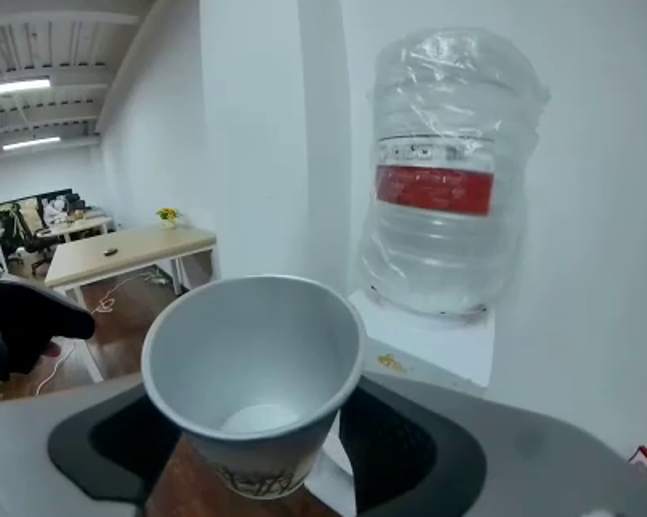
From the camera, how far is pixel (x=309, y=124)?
around 59.6 centimeters

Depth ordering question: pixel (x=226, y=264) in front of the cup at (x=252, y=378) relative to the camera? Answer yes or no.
no

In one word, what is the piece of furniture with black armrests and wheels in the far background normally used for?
Sitting

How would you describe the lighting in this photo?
Bright and even indoor lighting

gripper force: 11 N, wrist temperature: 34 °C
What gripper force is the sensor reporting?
The sensor reports a gripper force of 11 N.

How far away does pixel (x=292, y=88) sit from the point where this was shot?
around 57.4 centimeters

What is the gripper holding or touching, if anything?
The gripper is holding a paper cup with a dark tree-like pattern near its base.

